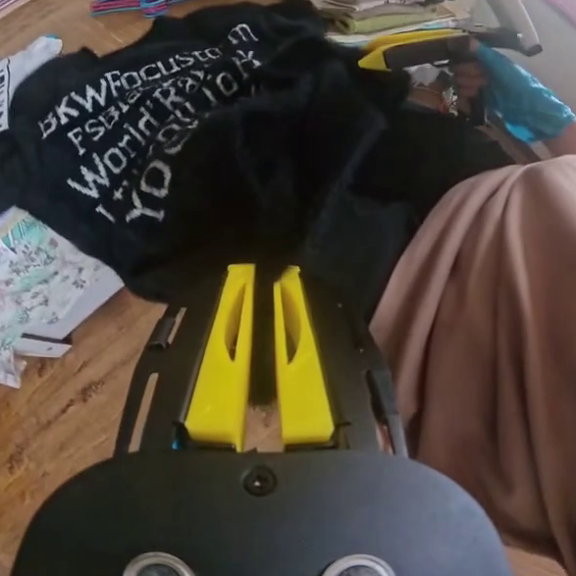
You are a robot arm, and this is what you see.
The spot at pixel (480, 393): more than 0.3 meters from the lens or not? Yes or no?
No.

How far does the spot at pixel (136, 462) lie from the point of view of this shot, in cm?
4.9 centimeters.

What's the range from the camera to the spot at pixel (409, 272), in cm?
20.8 centimeters.

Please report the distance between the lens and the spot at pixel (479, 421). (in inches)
5.0 inches.

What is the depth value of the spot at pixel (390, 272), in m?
0.215 meters.

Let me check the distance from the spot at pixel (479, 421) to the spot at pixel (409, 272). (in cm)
12.1 centimeters.

